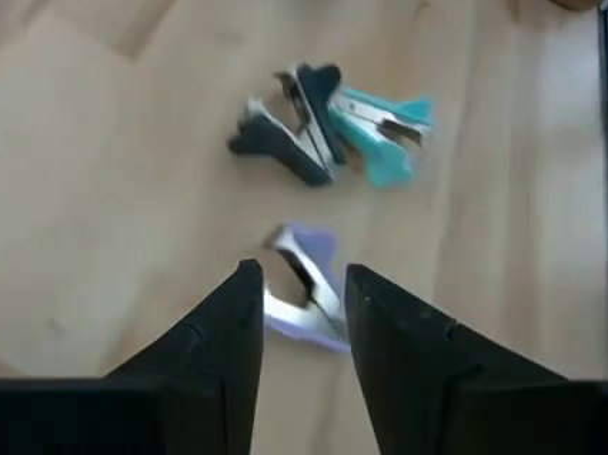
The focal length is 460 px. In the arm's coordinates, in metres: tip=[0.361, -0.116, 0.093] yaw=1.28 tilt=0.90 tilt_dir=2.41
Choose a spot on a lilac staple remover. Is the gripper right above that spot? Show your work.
Lilac staple remover: at (300, 281)
Spot straight below the gripper: (183, 335)
Error right in the image ≈ 0.050 m
Error up in the image ≈ 0.026 m
Image right, in the arm's axes = (cos(yaw), sin(yaw)) = (cos(1.28), sin(1.28)) = (0.287, 0.958)
Image up, in the arm's axes = (-sin(yaw), cos(yaw)) = (-0.958, 0.287)
Move = error right × image right + error up × image up = 0.050 × (0.287, 0.958) + 0.026 × (-0.958, 0.287) = (-0.011, 0.055) m
New position = tip + move = (0.361, -0.116) + (-0.011, 0.055) = (0.350, -0.061) m
Distance to move = √((-0.011)² + 0.055²) = 0.056 m
Lined up (within 0.02 m)? 0.056 ≥ 0.02, so no
